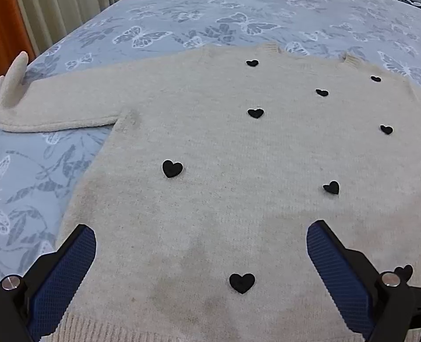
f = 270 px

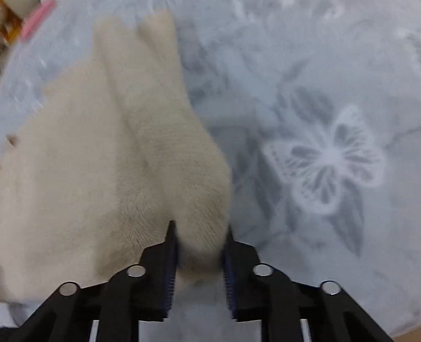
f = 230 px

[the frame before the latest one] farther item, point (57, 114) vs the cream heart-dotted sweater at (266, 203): Point (57, 114)
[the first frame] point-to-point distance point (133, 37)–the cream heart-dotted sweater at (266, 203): 492 mm
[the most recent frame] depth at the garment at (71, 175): 182 mm
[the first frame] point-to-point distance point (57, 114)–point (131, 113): 132 mm
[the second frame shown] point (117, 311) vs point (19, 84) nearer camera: Point (117, 311)
